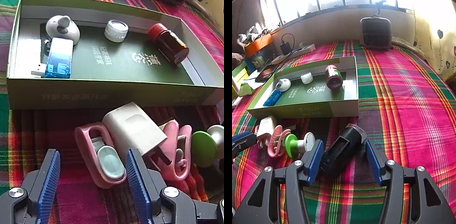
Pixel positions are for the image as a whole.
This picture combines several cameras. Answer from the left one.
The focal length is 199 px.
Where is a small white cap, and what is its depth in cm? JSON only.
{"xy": [116, 30], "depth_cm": 22.9}
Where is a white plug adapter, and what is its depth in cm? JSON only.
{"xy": [132, 130], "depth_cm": 13.2}
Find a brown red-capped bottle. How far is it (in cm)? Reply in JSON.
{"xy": [169, 43], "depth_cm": 23.1}
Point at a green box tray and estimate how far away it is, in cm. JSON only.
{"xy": [118, 95], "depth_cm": 15.9}
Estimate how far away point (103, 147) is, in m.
0.128
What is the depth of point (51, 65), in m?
0.167
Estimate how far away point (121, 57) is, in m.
0.225
